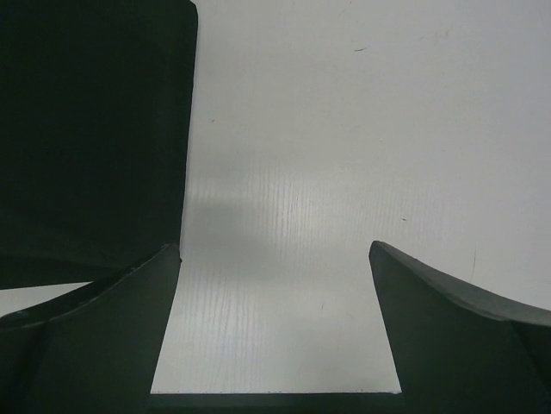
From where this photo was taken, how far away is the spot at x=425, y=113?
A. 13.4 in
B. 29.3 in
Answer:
A
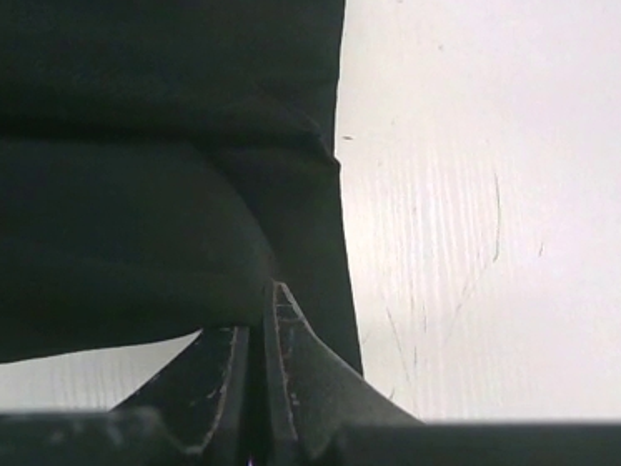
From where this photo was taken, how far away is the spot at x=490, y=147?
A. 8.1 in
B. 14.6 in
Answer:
B
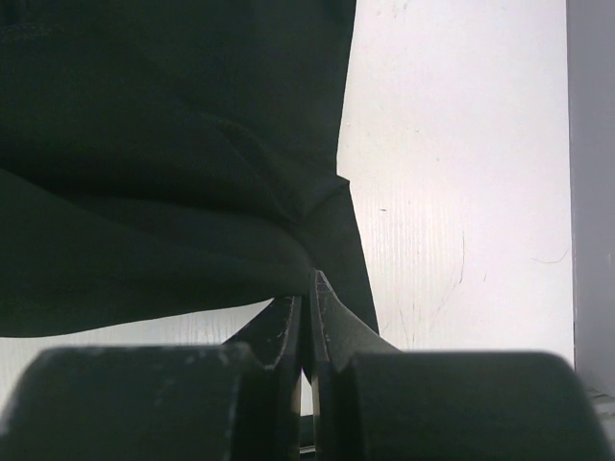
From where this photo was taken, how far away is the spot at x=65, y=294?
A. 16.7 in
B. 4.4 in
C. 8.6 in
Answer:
C
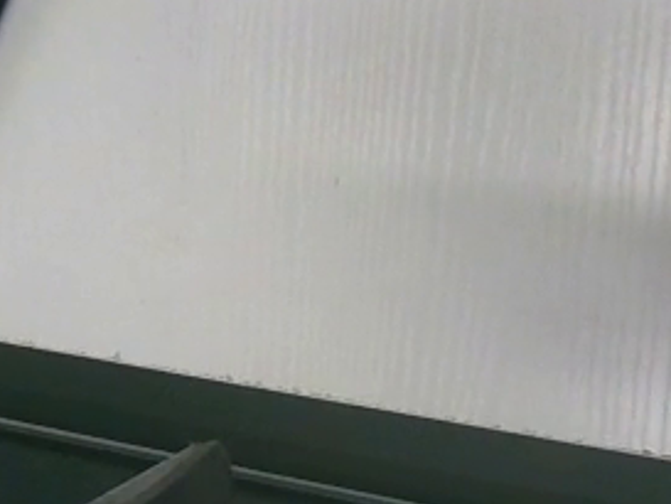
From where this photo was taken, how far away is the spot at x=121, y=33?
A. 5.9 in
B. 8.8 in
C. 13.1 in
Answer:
C
